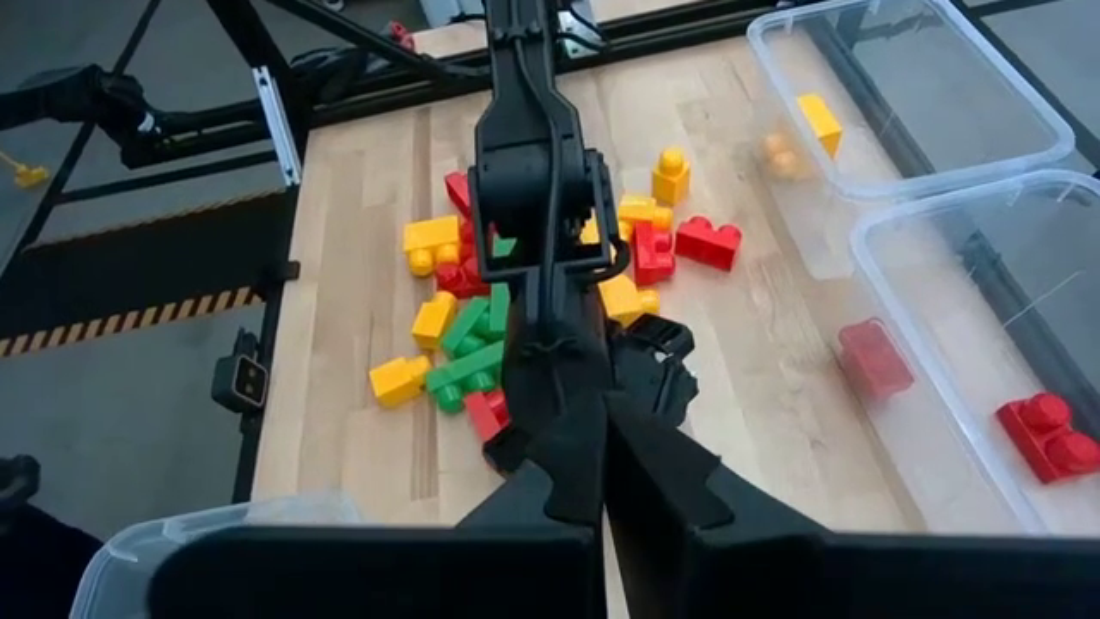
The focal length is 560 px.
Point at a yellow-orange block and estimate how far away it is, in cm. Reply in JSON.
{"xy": [437, 310], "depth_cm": 56.8}
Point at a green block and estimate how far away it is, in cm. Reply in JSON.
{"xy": [475, 308], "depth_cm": 55.8}
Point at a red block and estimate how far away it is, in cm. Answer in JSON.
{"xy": [708, 246], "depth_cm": 57.3}
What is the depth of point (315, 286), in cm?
65.1
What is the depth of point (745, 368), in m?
0.52
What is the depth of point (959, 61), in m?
0.52
